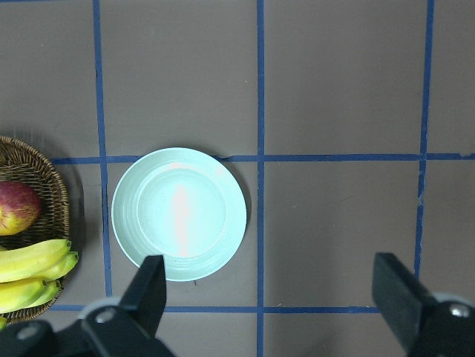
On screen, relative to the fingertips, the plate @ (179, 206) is higher.
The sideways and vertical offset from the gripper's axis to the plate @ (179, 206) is 116 mm left and 80 mm down.
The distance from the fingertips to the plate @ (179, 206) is 380 mm.
